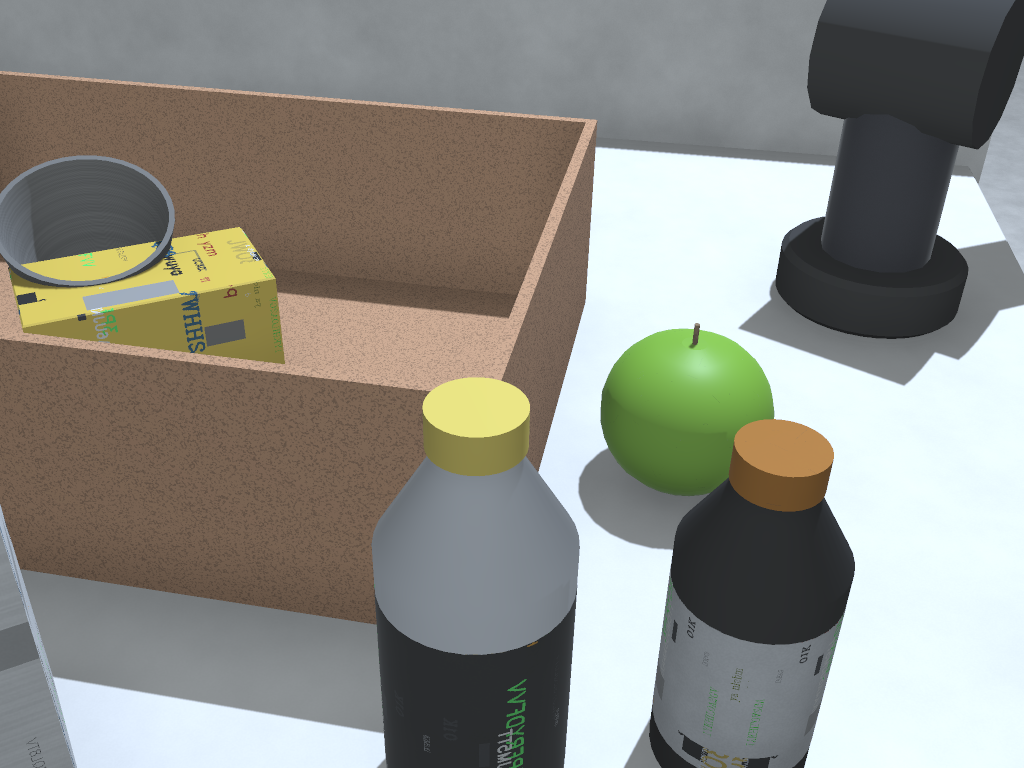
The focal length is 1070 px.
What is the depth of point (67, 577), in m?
0.47
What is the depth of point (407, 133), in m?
0.64
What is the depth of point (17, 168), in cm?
70.7
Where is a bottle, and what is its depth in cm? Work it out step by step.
Location: (475, 593)
Opposite edges: (373, 572), (577, 572)
Apparent size = 577 - 373 = 204 px
Actual size ≈ 6.0 cm
Distance from the camera = focal length · actual size / apparent size = 1070 · 6.0 / 204 = 31.5 cm
